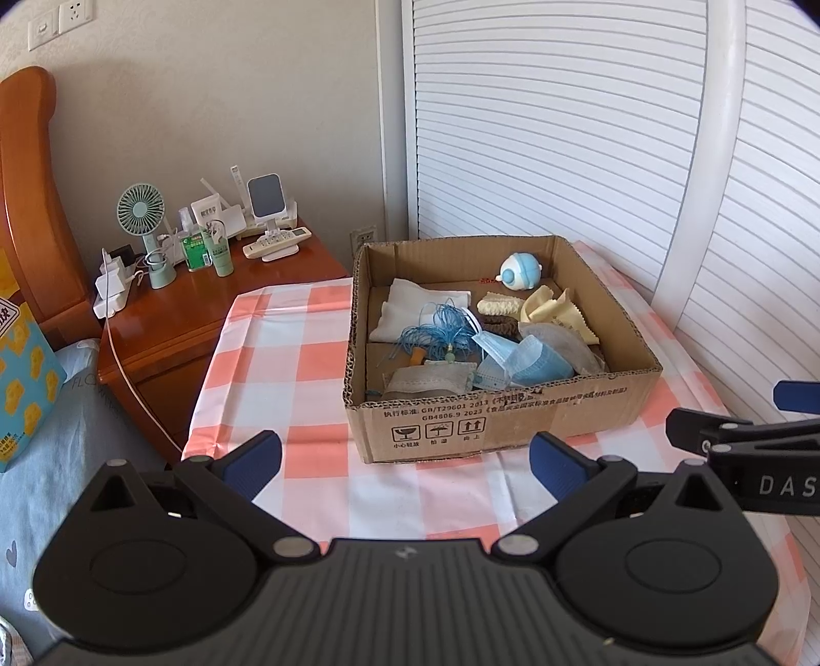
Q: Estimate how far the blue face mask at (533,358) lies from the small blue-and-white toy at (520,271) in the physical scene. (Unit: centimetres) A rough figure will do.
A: Roughly 19 cm.
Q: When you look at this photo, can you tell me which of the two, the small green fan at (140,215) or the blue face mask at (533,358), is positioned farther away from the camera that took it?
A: The small green fan.
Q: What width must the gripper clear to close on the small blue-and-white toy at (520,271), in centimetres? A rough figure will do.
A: Roughly 5 cm.
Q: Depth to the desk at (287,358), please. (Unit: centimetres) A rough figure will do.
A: Roughly 40 cm.
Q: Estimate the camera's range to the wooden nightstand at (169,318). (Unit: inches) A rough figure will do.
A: Roughly 22 in.
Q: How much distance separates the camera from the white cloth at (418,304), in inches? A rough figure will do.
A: Roughly 17 in.
